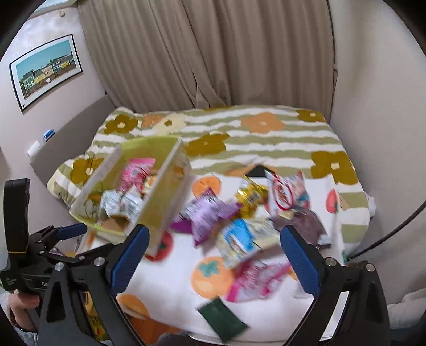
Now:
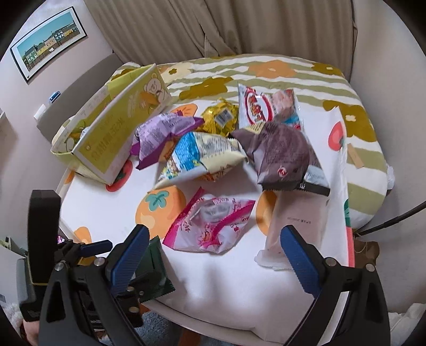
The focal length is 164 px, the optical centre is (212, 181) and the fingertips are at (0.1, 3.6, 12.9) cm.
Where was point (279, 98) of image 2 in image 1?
[297, 185]
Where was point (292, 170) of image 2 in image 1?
[314, 242]
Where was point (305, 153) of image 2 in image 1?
[319, 229]
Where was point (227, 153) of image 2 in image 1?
[274, 236]
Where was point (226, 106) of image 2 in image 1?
[255, 189]
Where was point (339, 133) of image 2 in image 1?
[334, 198]
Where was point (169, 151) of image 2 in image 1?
[217, 230]
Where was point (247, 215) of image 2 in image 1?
[286, 271]
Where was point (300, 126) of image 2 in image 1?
[309, 201]
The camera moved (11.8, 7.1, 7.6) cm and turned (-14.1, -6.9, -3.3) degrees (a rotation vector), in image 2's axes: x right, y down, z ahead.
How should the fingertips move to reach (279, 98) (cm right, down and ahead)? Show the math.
In image 1: (297, 185)
Lens distortion: too large to triangulate
Estimated depth ≈ 20.8 cm
Right of the camera ≈ 9.9 cm
Down from the camera ≈ -12.5 cm
Offset = (right, down, depth) - fingertips = (9.9, -12.5, 20.8) - (0.1, 3.6, 12.9) = (9.8, -16.1, 7.9) cm
Between the fingers? no
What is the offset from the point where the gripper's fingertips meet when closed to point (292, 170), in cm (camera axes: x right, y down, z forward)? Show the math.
In image 1: (314, 242)
Lens distortion: too large to triangulate
Estimated depth ≈ 15.1 cm
Right of the camera ≈ 8.0 cm
Down from the camera ≈ -1.1 cm
Offset = (right, down, depth) - fingertips = (8.0, -1.1, 15.1) - (0.1, 3.6, 12.9) = (7.9, -4.7, 2.2) cm
Between the fingers? no
